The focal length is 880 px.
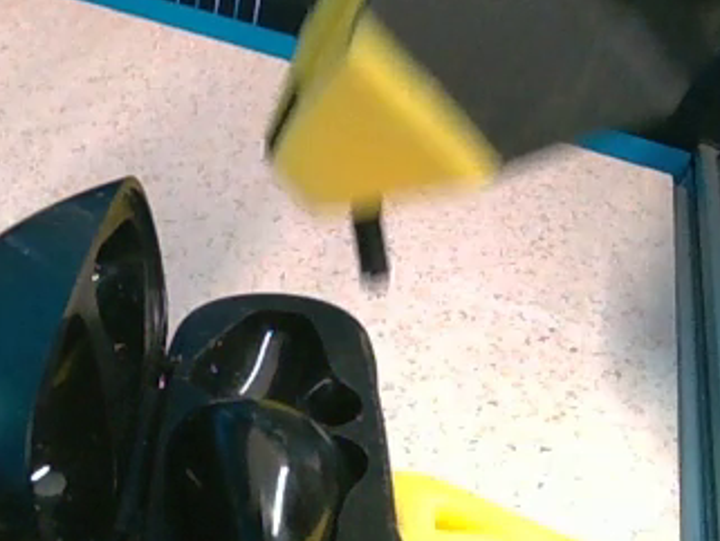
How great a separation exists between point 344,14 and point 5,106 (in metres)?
0.44

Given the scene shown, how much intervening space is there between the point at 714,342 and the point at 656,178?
174 mm

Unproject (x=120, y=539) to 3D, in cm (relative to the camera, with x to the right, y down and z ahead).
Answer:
(-1.8, 2.0, 6.6)

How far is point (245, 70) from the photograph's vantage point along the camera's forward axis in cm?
64.5

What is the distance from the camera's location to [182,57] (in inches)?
25.30

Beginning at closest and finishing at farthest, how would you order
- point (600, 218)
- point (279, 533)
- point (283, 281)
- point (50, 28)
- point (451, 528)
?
point (279, 533), point (451, 528), point (283, 281), point (600, 218), point (50, 28)

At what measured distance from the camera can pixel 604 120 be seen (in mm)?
150

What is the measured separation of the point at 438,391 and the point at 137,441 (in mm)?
351

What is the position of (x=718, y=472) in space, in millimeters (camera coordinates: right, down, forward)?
(158, 89, 417)

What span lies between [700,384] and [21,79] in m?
0.46

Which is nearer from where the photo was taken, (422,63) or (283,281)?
(422,63)

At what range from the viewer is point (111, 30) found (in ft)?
2.16

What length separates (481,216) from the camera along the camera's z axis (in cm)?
54.8

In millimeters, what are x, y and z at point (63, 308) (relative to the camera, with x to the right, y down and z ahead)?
(-21, 3, 61)

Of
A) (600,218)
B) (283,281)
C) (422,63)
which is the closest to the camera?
(422,63)

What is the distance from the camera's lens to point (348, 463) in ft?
0.25

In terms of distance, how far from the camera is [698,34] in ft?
0.50

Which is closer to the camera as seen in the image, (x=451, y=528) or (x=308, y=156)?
(x=451, y=528)

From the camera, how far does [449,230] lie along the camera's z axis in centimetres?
53.0

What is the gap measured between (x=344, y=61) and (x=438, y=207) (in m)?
0.41

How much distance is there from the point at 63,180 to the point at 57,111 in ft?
0.27

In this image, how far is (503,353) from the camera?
0.45 m

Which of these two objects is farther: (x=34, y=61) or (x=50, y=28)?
(x=50, y=28)
